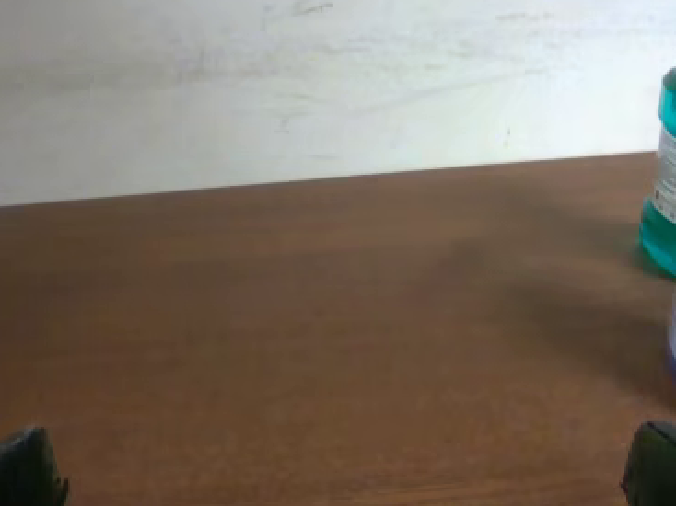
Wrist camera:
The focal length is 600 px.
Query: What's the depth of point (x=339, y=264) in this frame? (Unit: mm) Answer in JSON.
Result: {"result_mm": 481}
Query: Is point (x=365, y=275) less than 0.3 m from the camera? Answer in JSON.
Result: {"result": false}
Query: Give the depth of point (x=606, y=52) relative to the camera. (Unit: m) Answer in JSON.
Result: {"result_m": 0.561}
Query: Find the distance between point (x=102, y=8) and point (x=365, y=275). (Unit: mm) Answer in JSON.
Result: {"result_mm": 350}
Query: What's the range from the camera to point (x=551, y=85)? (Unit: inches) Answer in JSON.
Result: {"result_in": 22.8}
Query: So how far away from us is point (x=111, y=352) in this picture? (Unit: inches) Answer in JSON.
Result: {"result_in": 16.3}
